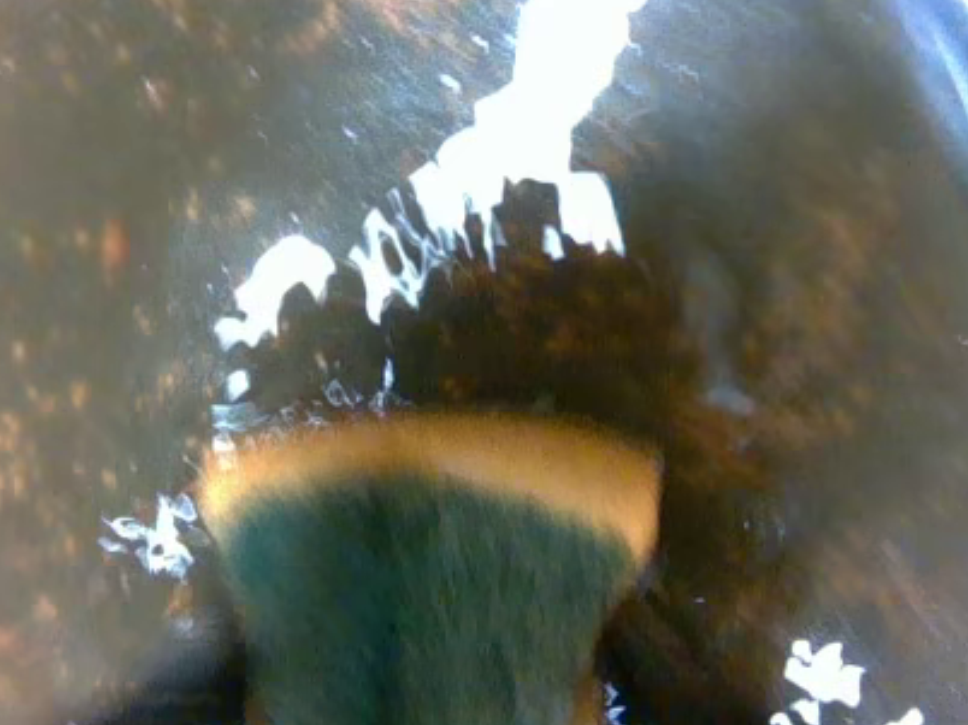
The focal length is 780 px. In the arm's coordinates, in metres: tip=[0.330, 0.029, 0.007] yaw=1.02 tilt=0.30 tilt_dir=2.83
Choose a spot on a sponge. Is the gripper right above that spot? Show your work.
Sponge: at (434, 538)
Spot straight below the gripper: (429, 628)
Error right in the image: about 0.001 m
Error up in the image: about 0.015 m
Image right, in the arm's axes = (cos(yaw), sin(yaw)) = (cos(1.02), sin(1.02)) = (0.523, 0.852)
Image up, in the arm's axes = (-sin(yaw), cos(yaw)) = (-0.852, 0.523)
Move = error right * image right + error up * image up = 0.001 * (0.523, 0.852) + 0.015 * (-0.852, 0.523) = (-0.012, 0.009) m
Goal = tip + move = (0.330, 0.029) + (-0.012, 0.009) = (0.318, 0.038) m
Length of the move = sqrt((-0.012)^2 + 0.009^2) = 0.015 m
Lined up (within 0.02 m)? 0.015 < 0.02, so yes
